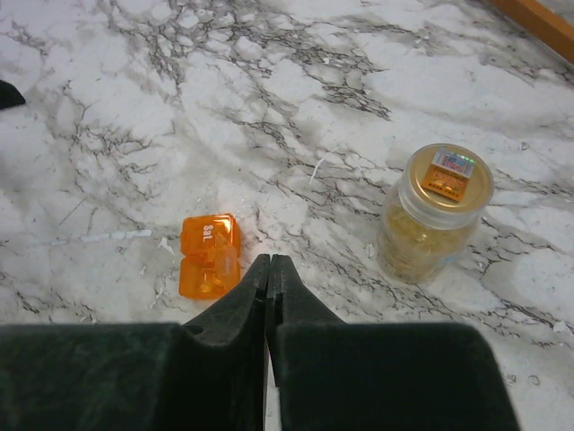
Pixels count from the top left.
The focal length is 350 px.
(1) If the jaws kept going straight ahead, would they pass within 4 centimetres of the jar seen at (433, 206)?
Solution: no
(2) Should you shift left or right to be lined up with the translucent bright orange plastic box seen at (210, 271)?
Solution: left
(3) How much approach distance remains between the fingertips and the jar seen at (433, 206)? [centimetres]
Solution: ~1.8 centimetres
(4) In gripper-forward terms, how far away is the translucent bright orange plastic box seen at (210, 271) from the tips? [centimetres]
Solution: ~4.4 centimetres
